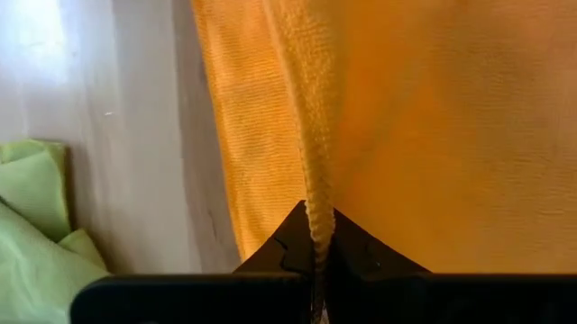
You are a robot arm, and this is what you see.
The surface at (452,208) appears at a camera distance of 0.141 m.
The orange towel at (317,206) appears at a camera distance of 0.084 m.
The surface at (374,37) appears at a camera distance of 0.133 m.
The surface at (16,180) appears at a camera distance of 0.214 m.
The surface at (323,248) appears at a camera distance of 0.077 m.
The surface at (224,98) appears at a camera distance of 0.161 m.
